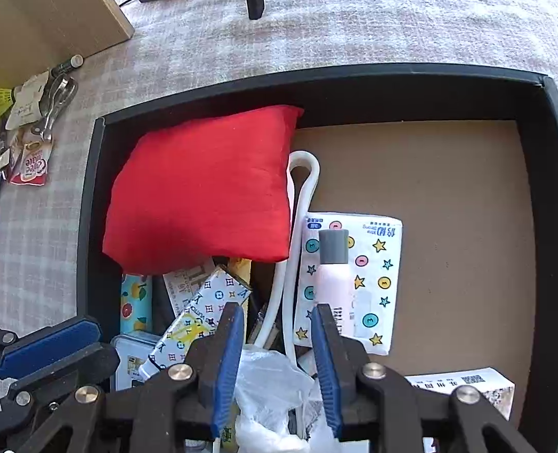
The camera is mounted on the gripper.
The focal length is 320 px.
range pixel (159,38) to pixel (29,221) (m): 0.24
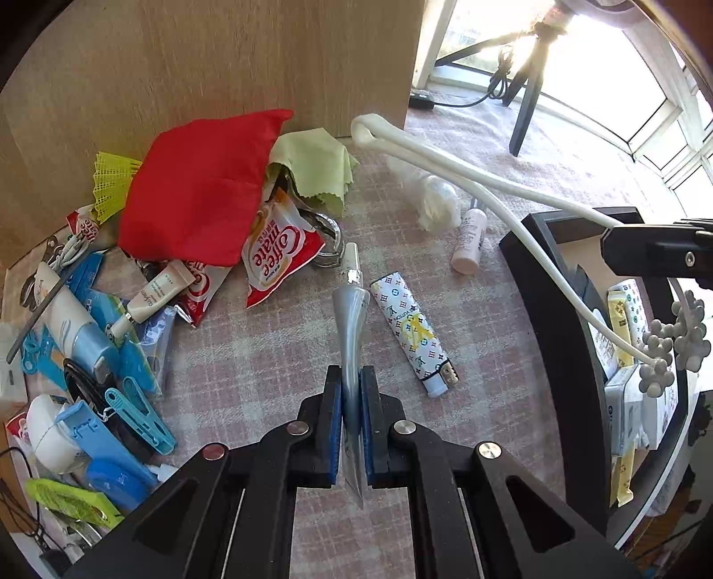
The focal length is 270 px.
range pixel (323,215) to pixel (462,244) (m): 0.09
